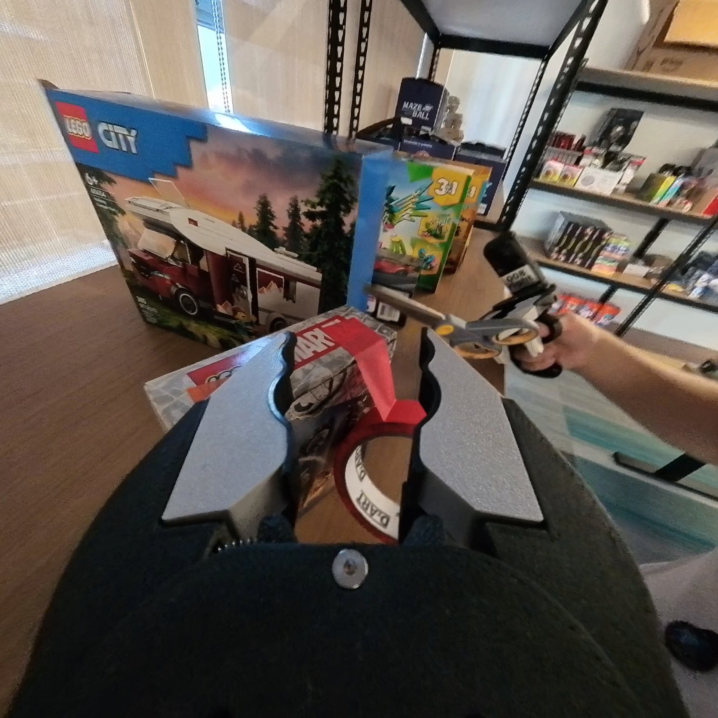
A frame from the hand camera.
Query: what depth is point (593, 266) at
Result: I'd estimate 2.447 metres.
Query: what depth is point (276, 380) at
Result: I'd estimate 0.100 metres.
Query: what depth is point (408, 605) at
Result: I'd estimate 0.046 metres.
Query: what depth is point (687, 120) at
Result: I'd estimate 2.200 metres.
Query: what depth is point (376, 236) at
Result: I'd estimate 0.278 metres.
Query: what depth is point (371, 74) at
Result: I'd estimate 1.054 metres.
